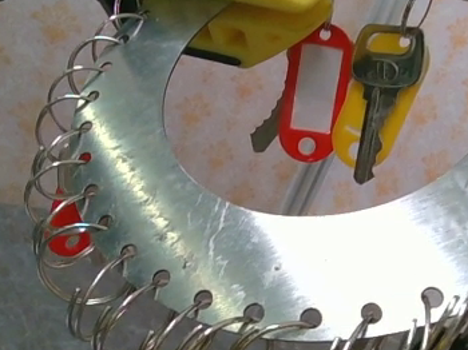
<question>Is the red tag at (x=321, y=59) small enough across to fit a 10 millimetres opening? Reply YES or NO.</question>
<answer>NO.</answer>
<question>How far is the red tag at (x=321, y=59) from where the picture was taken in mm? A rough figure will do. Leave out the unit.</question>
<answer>173</answer>
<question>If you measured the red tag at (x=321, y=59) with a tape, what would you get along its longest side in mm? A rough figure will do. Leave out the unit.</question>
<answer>47</answer>
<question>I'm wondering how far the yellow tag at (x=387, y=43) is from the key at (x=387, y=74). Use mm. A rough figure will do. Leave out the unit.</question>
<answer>9</answer>
